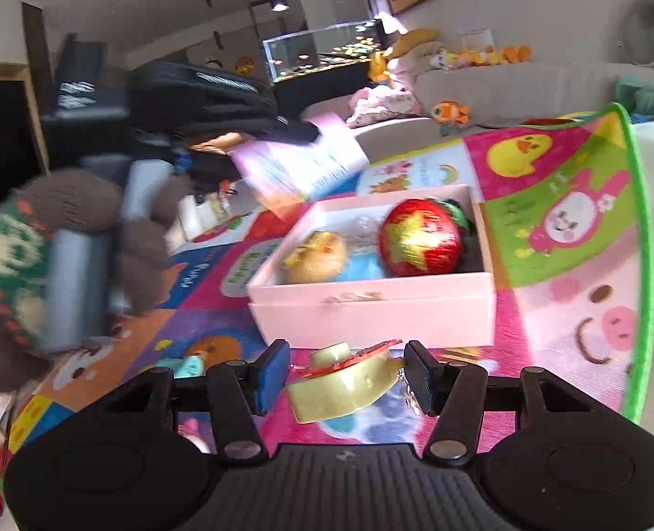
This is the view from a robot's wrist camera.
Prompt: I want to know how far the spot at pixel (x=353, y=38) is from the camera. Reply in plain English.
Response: About 228.6 cm from the camera.

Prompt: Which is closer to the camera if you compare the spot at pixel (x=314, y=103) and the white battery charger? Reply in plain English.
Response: I don't see a white battery charger.

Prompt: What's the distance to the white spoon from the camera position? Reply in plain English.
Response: This photo doesn't show any white spoon.

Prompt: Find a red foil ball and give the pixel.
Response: (x=417, y=240)

